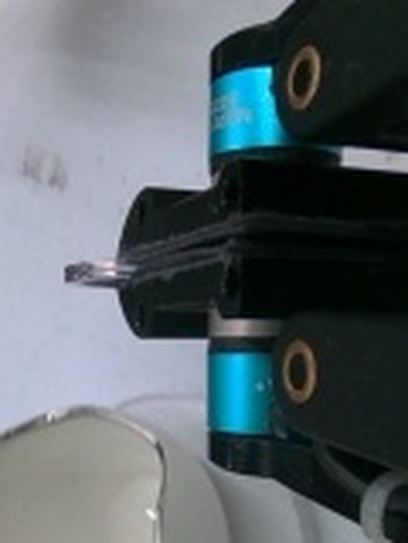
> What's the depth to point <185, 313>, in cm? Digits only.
10.8
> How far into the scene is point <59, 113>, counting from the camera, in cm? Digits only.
50.1
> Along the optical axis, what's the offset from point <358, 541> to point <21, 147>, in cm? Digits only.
19.3
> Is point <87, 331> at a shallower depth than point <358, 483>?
no
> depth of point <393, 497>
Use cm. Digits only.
6.6
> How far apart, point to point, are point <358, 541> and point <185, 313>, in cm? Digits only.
25.3
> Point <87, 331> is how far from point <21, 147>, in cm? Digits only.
15.2
